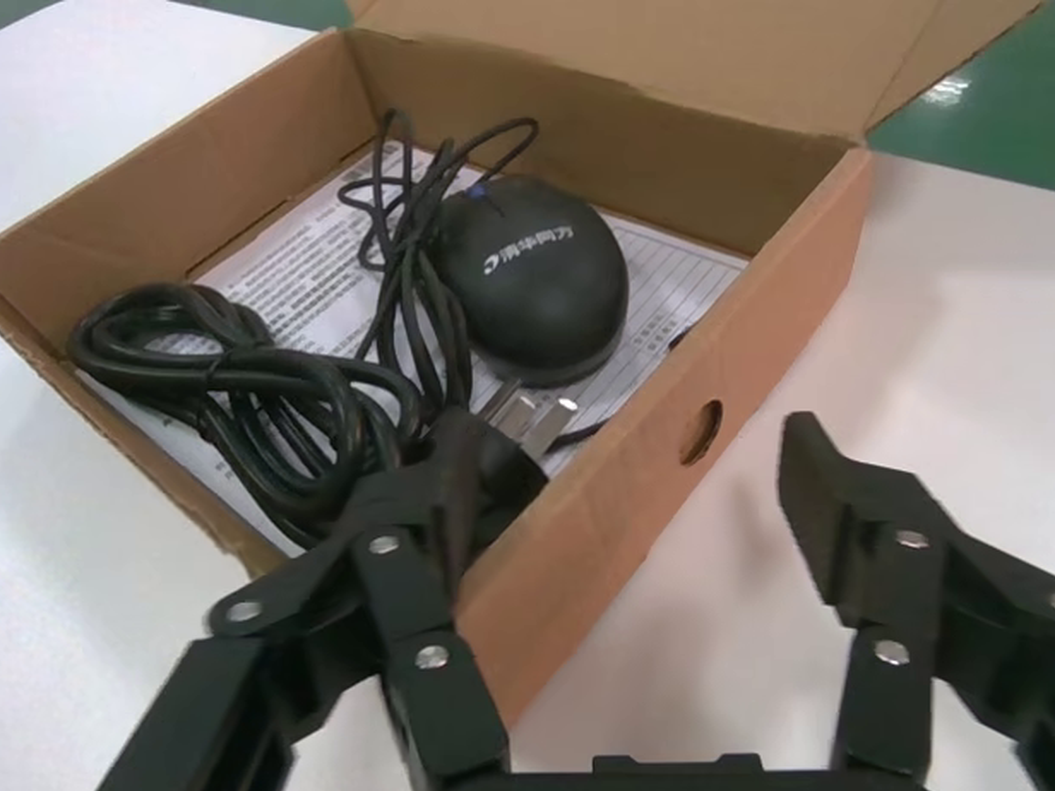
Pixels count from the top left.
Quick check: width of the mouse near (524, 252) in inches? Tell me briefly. Best guess: 2.2 inches.
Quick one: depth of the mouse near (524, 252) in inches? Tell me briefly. Roughly 9.3 inches from the viewpoint.
